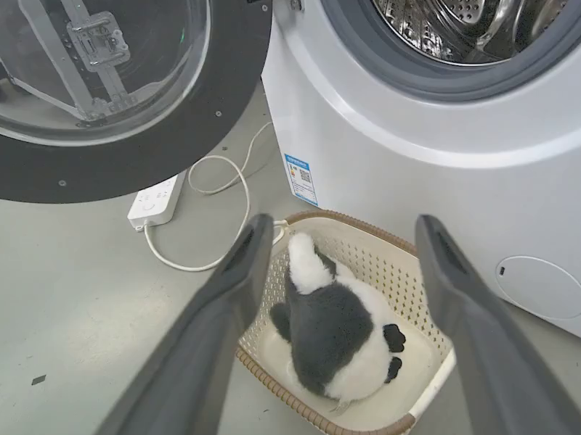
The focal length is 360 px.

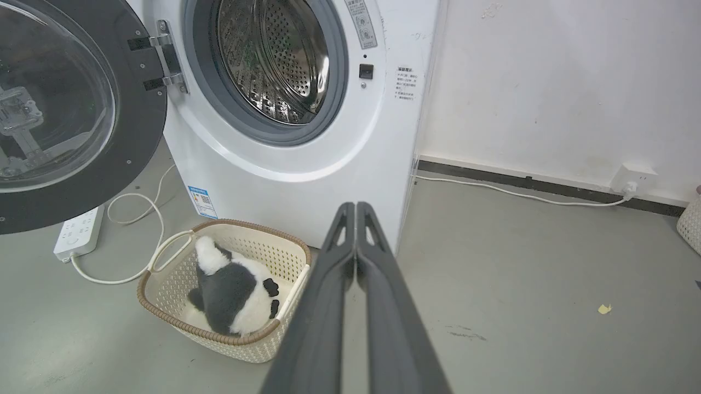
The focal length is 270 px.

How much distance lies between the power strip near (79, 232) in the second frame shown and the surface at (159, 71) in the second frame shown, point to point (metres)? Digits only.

0.600

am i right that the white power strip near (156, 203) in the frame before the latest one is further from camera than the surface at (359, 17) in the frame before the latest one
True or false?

true

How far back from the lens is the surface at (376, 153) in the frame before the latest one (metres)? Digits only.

0.511

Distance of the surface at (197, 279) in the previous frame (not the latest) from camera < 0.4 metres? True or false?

false

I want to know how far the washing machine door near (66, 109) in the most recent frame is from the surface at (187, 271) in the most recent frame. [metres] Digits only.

0.372

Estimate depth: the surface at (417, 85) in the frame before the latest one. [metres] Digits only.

0.420

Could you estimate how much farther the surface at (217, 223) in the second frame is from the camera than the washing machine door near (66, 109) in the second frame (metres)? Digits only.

0.202

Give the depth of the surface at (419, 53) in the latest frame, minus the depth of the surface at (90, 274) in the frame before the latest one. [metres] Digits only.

-0.412

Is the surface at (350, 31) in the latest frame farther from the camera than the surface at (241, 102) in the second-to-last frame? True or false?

false

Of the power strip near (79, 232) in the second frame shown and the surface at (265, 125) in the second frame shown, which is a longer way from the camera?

power strip near (79, 232) in the second frame shown

